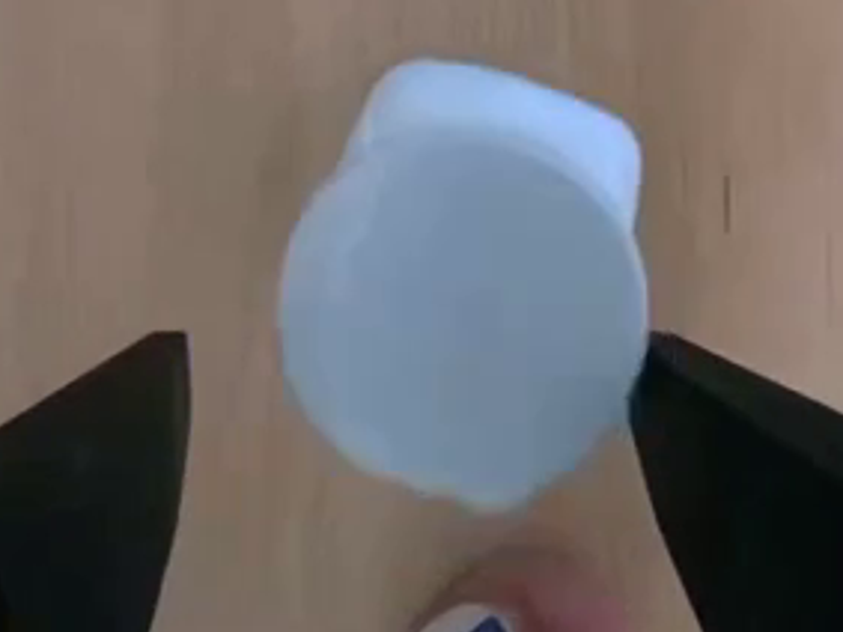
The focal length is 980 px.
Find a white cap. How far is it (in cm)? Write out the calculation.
Pixel: (463, 284)
Edge pixels: (297, 228), (649, 340)
Apparent size = √((649 − 297)² + (340 − 228)²) = 369 px
True size ≈ 4.0 cm
Distance from the camera = focal length × true size ÷ apparent size = 980 × 4.0 ÷ 369 = 10.6 cm
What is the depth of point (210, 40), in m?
0.192
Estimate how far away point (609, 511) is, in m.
0.196
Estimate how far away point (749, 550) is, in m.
0.083
